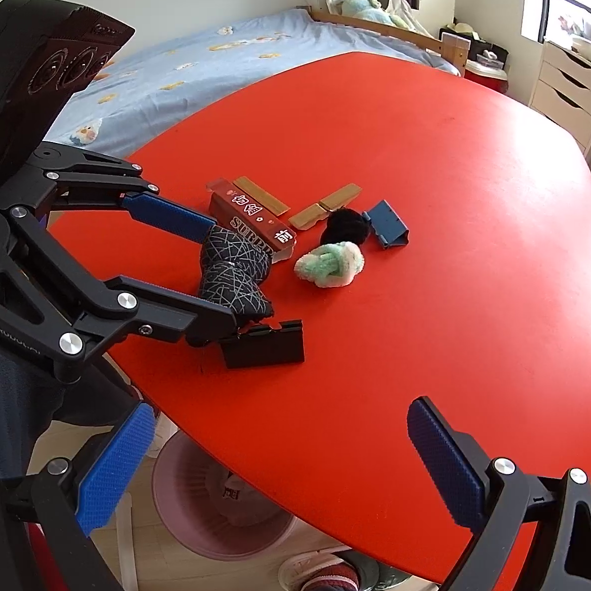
(1) How long is the black clip at (264, 347) in reality in inches?
Solution: About 1.6 inches.
(2) Is the black clip at (264, 347) farther from the camera than the pink bin at (224, 507), or is it the other way around?
Solution: The pink bin.
(3) How long would a straight line from the black clip at (264, 347) to the pink bin at (224, 507) be in inches?
Solution: About 19.5 inches.
(4) What's the depth to the green-and-white yarn knot at (329, 264) in inches?
Solution: About 6.5 inches.
